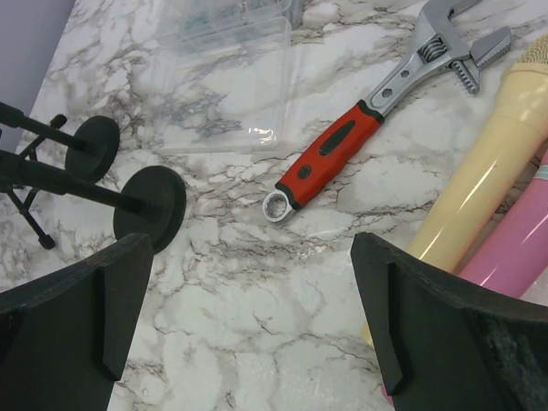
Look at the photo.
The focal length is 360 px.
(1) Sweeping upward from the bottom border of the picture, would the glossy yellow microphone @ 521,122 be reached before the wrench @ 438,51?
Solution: yes
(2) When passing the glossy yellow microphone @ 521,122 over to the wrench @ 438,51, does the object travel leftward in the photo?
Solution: yes
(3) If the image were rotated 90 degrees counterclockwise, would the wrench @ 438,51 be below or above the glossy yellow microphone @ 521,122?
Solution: below
